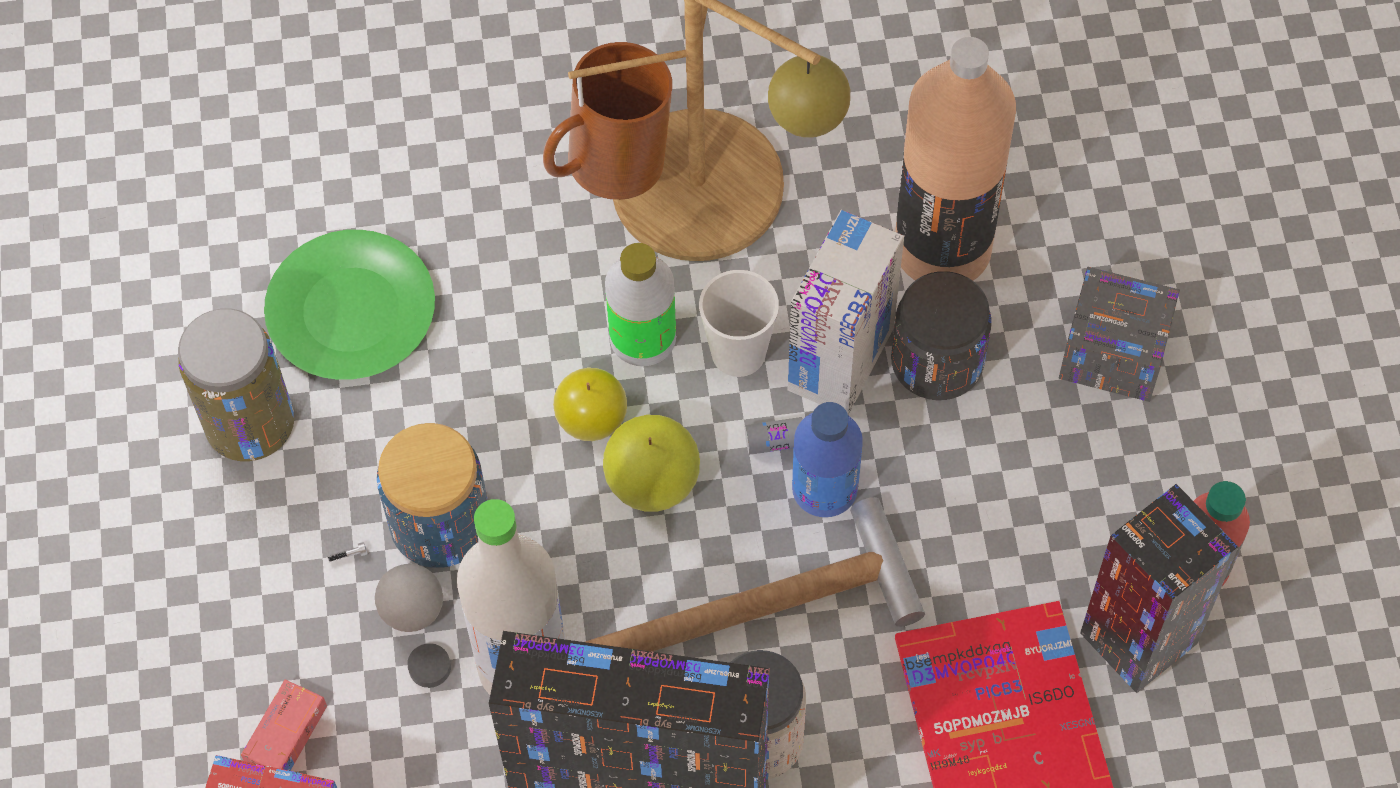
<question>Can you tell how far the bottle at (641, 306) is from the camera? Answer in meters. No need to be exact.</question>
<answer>2.3 m</answer>
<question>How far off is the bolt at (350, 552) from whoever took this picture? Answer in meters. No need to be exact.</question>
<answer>2.3 m</answer>
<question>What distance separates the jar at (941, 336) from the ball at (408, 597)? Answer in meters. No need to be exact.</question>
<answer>0.5 m</answer>
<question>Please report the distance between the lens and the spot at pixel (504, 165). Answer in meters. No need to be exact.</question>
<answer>2.5 m</answer>
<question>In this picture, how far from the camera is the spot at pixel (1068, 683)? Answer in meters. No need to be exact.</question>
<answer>2.2 m</answer>
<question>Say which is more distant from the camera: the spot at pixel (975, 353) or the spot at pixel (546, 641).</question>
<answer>the spot at pixel (975, 353)</answer>
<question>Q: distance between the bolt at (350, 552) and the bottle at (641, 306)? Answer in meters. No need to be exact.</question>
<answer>0.3 m</answer>
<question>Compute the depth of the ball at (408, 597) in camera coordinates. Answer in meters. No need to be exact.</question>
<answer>2.2 m</answer>
